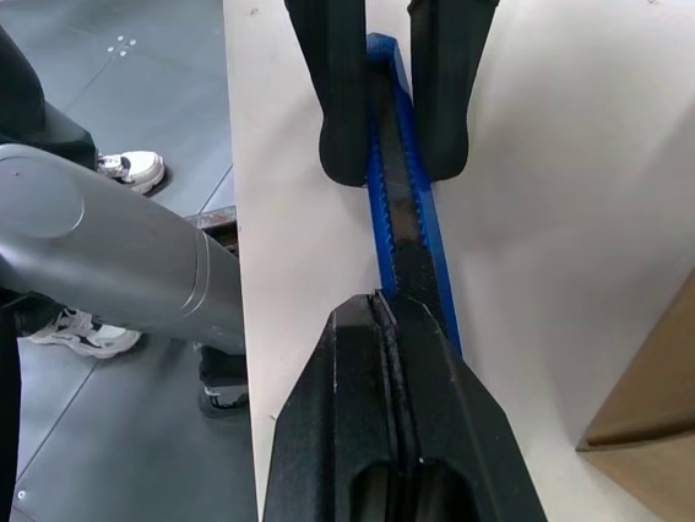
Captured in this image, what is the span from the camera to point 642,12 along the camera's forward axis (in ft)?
0.54

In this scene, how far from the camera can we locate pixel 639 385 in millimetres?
100

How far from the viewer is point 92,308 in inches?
13.68

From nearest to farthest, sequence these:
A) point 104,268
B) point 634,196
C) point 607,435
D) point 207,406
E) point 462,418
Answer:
point 462,418
point 607,435
point 634,196
point 104,268
point 207,406

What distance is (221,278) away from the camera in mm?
427

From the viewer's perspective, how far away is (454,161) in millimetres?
120

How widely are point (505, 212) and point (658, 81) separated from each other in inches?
2.77

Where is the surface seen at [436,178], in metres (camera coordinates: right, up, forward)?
(0.023, 0.021, 0.123)

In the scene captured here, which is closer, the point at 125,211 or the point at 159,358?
the point at 125,211

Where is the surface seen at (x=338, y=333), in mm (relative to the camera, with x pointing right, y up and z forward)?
(-1, -11, 71)

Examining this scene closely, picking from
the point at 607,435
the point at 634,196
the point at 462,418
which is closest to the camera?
the point at 462,418

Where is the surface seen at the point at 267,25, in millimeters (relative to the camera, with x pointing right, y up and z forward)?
(-29, 87, 179)

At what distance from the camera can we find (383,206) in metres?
0.12

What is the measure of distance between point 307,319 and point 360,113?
0.05 meters

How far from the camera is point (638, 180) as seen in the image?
0.14 meters

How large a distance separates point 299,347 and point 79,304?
0.933ft

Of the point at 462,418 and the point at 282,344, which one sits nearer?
the point at 462,418

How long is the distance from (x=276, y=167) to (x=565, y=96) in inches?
3.69

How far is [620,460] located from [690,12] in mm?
153

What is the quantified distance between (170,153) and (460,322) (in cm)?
99.4

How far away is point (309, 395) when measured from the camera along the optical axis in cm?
6.4

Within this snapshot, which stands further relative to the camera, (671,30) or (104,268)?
(104,268)

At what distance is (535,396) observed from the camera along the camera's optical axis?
0.11m
